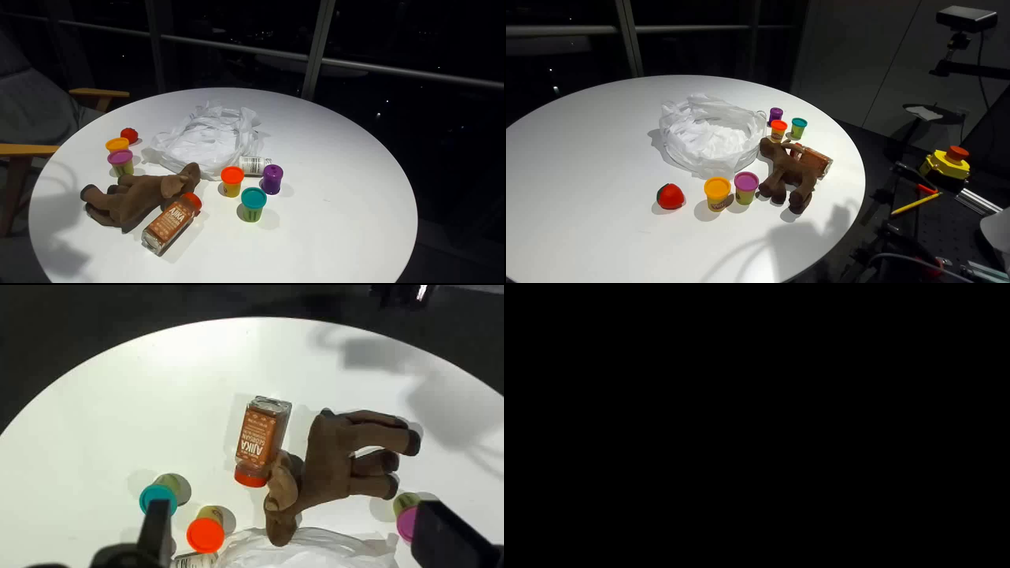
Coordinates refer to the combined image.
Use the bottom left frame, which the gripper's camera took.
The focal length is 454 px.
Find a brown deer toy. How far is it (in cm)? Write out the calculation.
Location: (327, 460)
Edges: (267, 492), (414, 429)
Size in pixels = sqrt((414 - 267)**2 + (492 - 429)**2) = 160 px
Real size ~ 19.2 cm
Depth = focal length * real size / size in pixels = 454 * 19.2 / 160 = 54.5 cm
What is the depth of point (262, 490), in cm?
62.8
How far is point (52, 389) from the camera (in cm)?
62.8
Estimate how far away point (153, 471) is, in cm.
64.6
